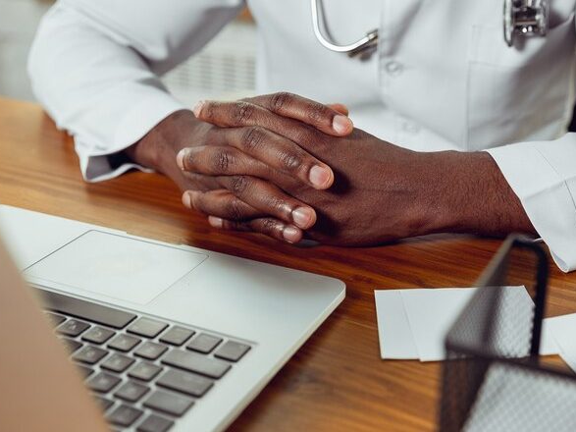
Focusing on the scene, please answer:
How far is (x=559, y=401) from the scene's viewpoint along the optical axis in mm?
392

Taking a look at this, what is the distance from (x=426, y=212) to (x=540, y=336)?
24 centimetres

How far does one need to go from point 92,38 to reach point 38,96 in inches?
4.4

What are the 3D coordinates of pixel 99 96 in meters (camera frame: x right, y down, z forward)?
(-0.25, -0.16, 0.99)

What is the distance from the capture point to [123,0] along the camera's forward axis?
109cm

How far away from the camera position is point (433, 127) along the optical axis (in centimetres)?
108

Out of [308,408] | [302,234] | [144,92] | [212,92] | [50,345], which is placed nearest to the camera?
[50,345]

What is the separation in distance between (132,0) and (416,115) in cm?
44

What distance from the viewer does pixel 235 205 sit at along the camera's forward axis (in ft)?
2.44

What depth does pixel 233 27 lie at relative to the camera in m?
2.64

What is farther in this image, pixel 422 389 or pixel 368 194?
pixel 368 194

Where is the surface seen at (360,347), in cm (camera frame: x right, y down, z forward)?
(5, 10, 55)

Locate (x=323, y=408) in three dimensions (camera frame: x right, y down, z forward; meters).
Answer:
(0.02, 0.12, 0.49)

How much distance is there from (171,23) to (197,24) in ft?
0.17

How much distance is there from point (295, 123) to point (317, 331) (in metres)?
0.25

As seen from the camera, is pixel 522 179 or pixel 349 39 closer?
pixel 522 179

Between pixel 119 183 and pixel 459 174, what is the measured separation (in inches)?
15.3

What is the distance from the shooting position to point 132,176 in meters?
0.90

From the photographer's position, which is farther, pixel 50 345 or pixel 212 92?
pixel 212 92

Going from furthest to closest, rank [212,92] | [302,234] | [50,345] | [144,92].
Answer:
[212,92], [144,92], [302,234], [50,345]

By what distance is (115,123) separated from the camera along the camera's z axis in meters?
0.95

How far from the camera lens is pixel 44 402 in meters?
0.38

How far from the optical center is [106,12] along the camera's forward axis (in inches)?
43.2
